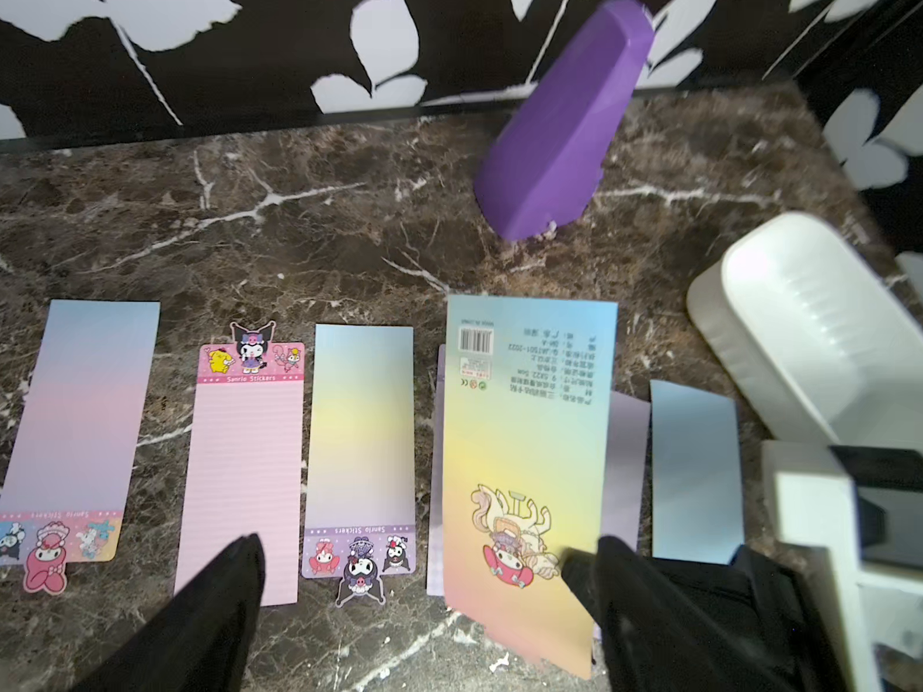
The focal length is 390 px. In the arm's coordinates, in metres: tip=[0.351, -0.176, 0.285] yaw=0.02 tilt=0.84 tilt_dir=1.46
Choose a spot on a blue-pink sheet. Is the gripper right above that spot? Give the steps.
Blue-pink sheet: pixel (79, 415)
Spot straight below the gripper: (375, 507)
Gap right in the image ≈ -0.257 m
Gap up in the image ≈ 0.071 m
Image right, in the arm's axes = (cos(yaw), sin(yaw)) = (cos(0.02), sin(0.02)) = (1.000, 0.020)
Image up, in the arm's axes = (-sin(yaw), cos(yaw)) = (-0.020, 1.000)
Move = gap right × image right + gap up × image up = -0.257 × (1.000, 0.020) + 0.071 × (-0.020, 1.000) = (-0.258, 0.066) m
Goal = tip + move = (0.351, -0.176) + (-0.258, 0.066) = (0.093, -0.110) m
Distance to move = √((-0.258)² + 0.066²) = 0.266 m
Lined up (within 0.02 m)? 0.266 ≥ 0.02, so no
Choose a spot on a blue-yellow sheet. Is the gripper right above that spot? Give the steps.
Blue-yellow sheet: pixel (362, 429)
Spot straight below the gripper: (375, 507)
Gap right in the image ≈ -0.014 m
Gap up in the image ≈ 0.062 m
Image right, in the arm's axes = (cos(yaw), sin(yaw)) = (cos(0.02), sin(0.02)) = (1.000, 0.020)
Image up, in the arm's axes = (-sin(yaw), cos(yaw)) = (-0.020, 1.000)
Move = gap right × image right + gap up × image up = -0.014 × (1.000, 0.020) + 0.062 × (-0.020, 1.000) = (-0.015, 0.062) m
Goal = tip + move = (0.351, -0.176) + (-0.015, 0.062) = (0.336, -0.114) m
Distance to move = √((-0.015)² + 0.062²) = 0.064 m
Lined up (within 0.02 m)? 0.064 ≥ 0.02, so no
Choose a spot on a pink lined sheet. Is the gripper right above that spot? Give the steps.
Pink lined sheet: pixel (243, 478)
Spot straight below the gripper: (375, 507)
Gap right in the image ≈ -0.114 m
Gap up in the image ≈ 0.023 m
Image right, in the arm's axes = (cos(yaw), sin(yaw)) = (cos(0.02), sin(0.02)) = (1.000, 0.020)
Image up, in the arm's axes = (-sin(yaw), cos(yaw)) = (-0.020, 1.000)
Move = gap right × image right + gap up × image up = -0.114 × (1.000, 0.020) + 0.023 × (-0.020, 1.000) = (-0.114, 0.021) m
Goal = tip + move = (0.351, -0.176) + (-0.114, 0.021) = (0.237, -0.155) m
Distance to move = √((-0.114)² + 0.021²) = 0.116 m
Lined up (within 0.02 m)? 0.116 ≥ 0.02, so no
